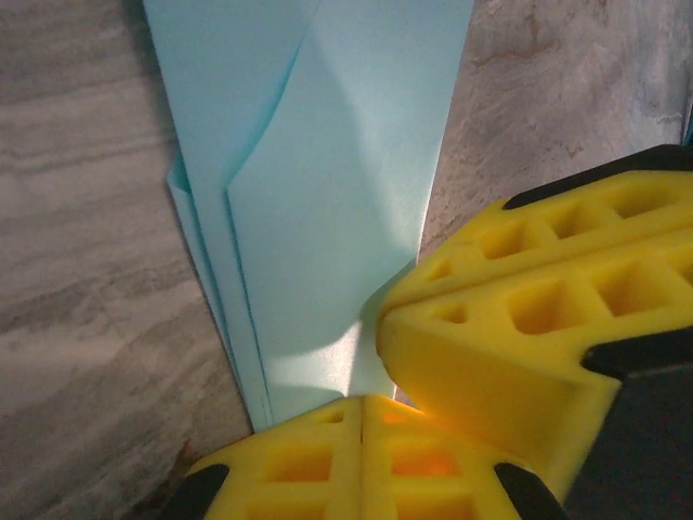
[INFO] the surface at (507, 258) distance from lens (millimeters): 76
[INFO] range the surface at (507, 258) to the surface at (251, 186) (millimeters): 46
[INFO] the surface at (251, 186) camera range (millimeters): 65
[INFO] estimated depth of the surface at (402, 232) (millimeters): 92
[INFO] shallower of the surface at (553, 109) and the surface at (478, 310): surface at (478, 310)
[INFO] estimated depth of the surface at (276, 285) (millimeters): 72
